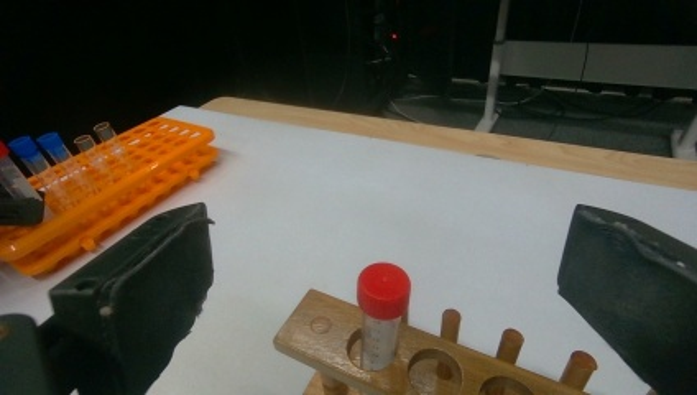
Estimate the camera's range to the orange rack.
a. 23.9 centimetres
b. 41.1 centimetres
c. 70.8 centimetres
b.
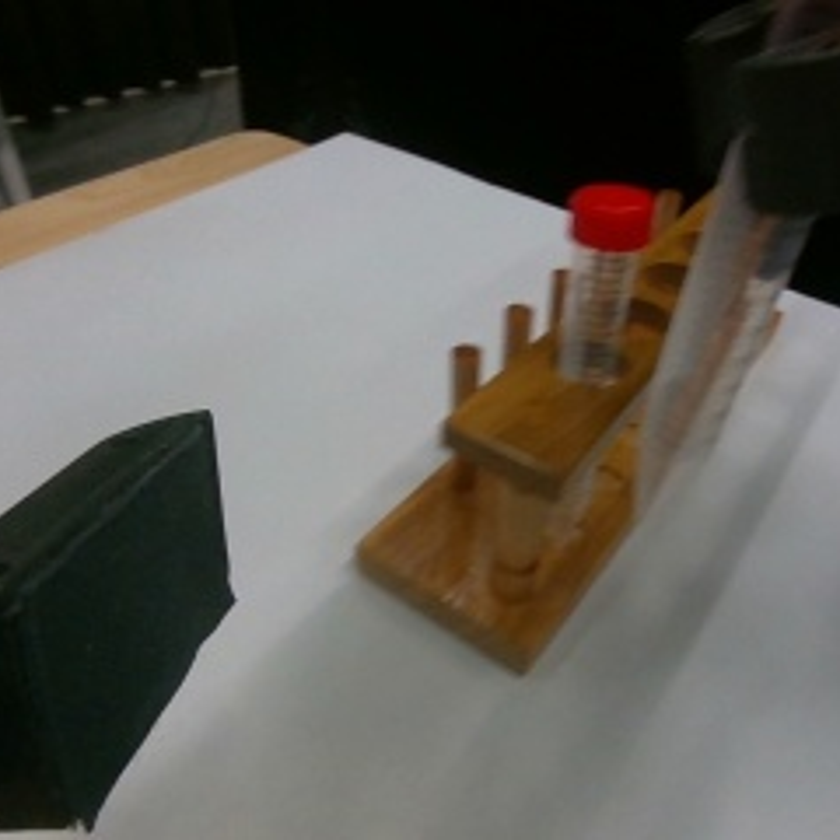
Estimate the camera's range to the red cap.
a. 18.5 centimetres
b. 9.7 centimetres
a.
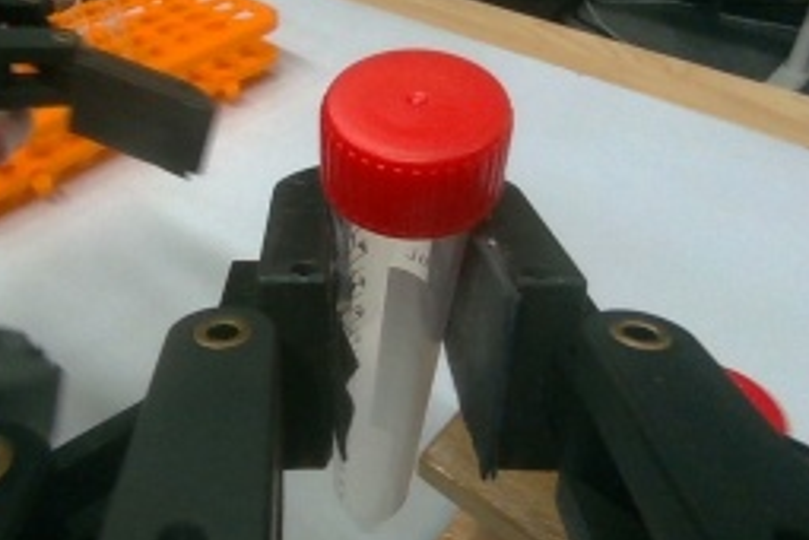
Estimate the camera's range to the orange rack.
a. 420.0 centimetres
b. 95.6 centimetres
c. 200.4 centimetres
d. 45.6 centimetres
d.
